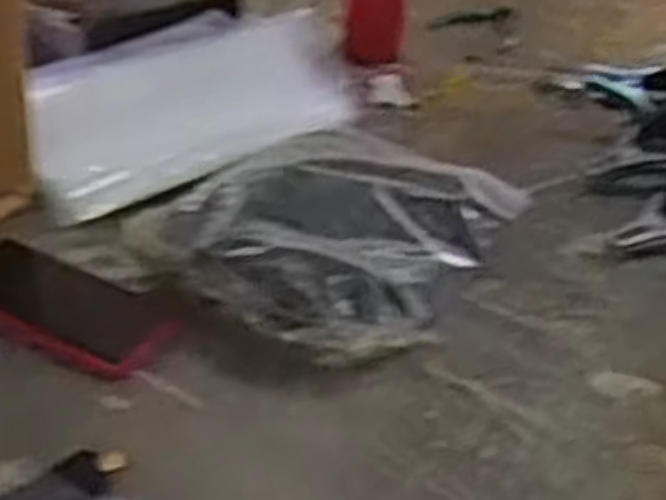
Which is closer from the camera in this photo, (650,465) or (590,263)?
(650,465)

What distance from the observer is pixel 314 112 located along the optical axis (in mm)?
1123

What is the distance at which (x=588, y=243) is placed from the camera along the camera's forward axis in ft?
3.38

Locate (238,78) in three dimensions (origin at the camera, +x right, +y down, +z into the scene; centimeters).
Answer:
(-8.6, -15.5, 110.9)

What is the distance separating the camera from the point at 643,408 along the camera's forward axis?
0.85 metres

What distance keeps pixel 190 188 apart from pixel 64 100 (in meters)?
0.18

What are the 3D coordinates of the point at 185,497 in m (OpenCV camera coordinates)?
(-0.089, 0.148, 0.745)

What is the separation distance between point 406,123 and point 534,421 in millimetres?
428

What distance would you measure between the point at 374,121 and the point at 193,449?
49.7cm

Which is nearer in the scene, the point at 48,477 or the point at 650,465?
the point at 48,477

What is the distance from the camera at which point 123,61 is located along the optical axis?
43.57 inches

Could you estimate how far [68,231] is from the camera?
956 mm

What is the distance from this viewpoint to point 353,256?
905 millimetres

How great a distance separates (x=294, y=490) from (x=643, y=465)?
0.24 m

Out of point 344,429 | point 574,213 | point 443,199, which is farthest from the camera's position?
point 574,213

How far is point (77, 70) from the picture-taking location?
1109 millimetres

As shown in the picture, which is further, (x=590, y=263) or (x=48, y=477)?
(x=590, y=263)

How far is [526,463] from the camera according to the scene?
0.80 meters

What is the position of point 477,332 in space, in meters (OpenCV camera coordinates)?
(0.110, 0.062, 0.926)

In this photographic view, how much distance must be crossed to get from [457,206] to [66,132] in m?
0.35

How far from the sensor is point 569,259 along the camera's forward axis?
993 mm

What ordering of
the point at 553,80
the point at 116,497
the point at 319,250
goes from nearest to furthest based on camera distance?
the point at 116,497
the point at 319,250
the point at 553,80

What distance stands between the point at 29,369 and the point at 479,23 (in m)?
0.80
